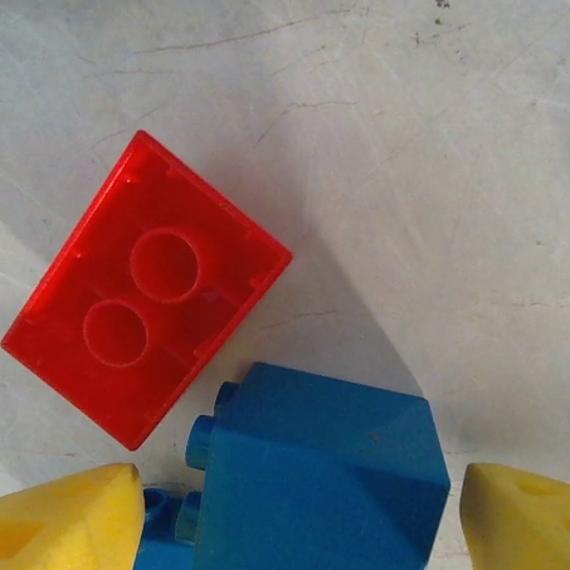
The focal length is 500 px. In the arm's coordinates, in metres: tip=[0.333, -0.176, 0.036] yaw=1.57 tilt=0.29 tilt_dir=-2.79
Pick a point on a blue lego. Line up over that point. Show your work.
Blue lego: at (320, 506)
Going straight down, the gripper lands at: (301, 490)
Offset right in the image ≈ 0.004 m
Offset up in the image ≈ 0.006 m (as if seen from straight overhead; perspective puts the point's pixel below the landing spot)
Image right, in the arm's axes = (cos(yaw), sin(yaw)) = (cos(1.57), sin(1.57)) = (0.001, 1.000)
Image up, in the arm's axes = (-sin(yaw), cos(yaw)) = (-1.000, 0.001)
Move = offset right · image right + offset up · image up = 0.004 · (0.001, 1.000) + 0.006 · (-1.000, 0.001) = (-0.006, 0.004) m
New position = tip + move = (0.333, -0.176) + (-0.006, 0.004) = (0.327, -0.172) m
Length of the move = √((-0.006)² + 0.004²) = 0.007 m
Lined up before moving (within 0.02 m)? 0.007 < 0.02, so yes
